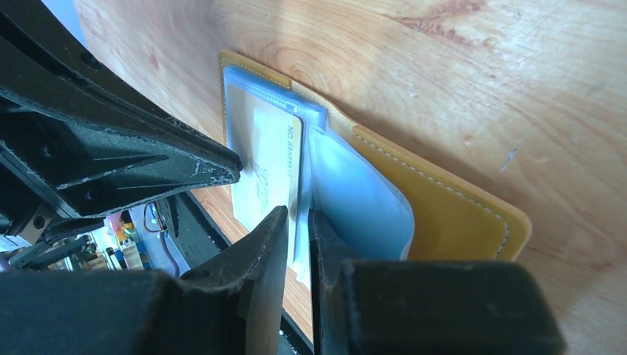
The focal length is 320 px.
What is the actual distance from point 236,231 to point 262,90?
0.148 m

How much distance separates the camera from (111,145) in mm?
143

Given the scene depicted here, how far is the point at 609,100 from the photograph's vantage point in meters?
0.063

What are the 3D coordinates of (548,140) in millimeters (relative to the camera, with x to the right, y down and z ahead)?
(55, -8, 73)

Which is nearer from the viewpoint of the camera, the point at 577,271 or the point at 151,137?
the point at 577,271

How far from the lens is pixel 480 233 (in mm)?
88

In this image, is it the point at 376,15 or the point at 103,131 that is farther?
the point at 103,131

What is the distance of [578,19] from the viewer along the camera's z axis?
0.063 m

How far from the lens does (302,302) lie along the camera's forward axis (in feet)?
0.661

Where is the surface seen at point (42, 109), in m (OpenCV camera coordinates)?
(-0.098, -0.024, 0.114)

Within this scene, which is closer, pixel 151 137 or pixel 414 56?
pixel 414 56

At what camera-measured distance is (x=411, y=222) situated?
0.099 metres

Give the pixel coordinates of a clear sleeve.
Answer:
[355,200]

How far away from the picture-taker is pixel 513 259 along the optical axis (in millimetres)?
84

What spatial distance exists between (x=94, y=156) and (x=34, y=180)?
0.024 m

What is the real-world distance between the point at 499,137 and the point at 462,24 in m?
0.030

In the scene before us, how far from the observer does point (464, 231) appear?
91 mm

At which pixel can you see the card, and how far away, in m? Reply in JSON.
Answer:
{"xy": [266, 155], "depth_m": 0.148}

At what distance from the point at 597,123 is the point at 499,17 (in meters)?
0.031
